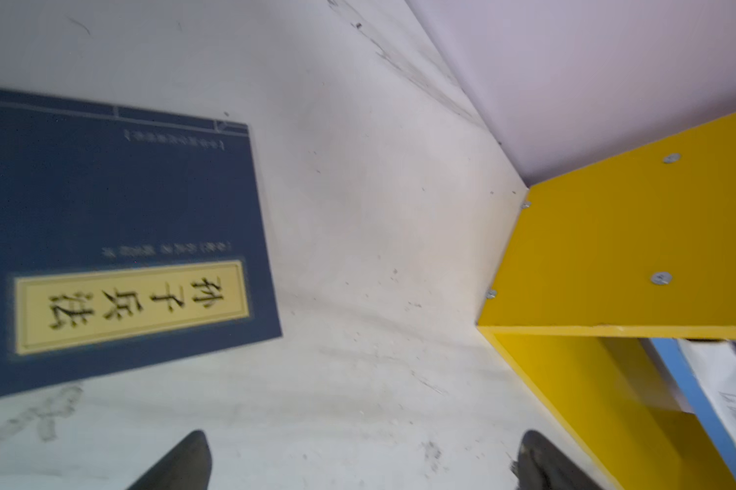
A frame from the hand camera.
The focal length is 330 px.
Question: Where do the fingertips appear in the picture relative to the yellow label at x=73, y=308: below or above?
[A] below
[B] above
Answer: A

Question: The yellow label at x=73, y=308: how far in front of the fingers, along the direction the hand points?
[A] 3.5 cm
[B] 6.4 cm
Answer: B

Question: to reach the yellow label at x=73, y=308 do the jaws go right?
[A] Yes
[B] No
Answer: B

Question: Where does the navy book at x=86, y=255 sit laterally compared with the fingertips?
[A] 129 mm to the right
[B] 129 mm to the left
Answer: B

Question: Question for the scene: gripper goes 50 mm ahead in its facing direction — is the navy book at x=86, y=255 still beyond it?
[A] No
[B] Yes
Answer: B

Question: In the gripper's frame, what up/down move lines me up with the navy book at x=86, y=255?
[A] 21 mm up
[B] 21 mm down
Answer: A

